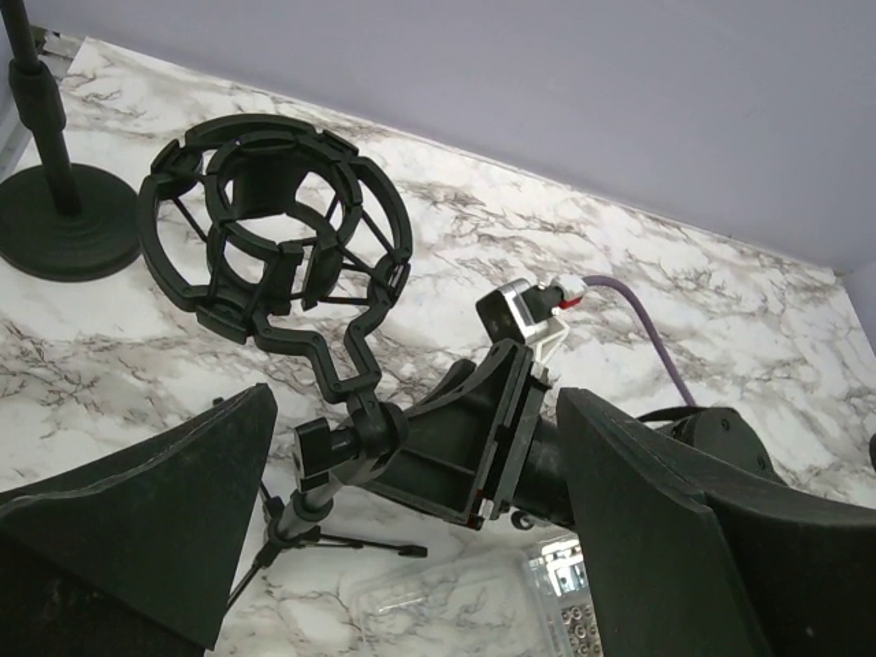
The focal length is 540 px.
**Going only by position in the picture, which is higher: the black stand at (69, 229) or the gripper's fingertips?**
the black stand at (69, 229)

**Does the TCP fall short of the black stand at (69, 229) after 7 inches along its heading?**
yes

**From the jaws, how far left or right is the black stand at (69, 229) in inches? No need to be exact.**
11 inches left

